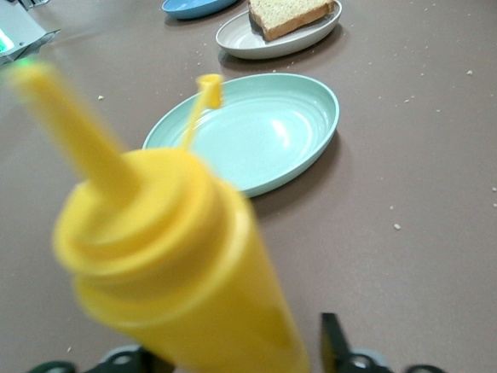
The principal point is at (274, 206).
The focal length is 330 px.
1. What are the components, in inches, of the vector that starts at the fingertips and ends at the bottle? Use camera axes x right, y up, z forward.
(-0.5, 2.1, -3.8)
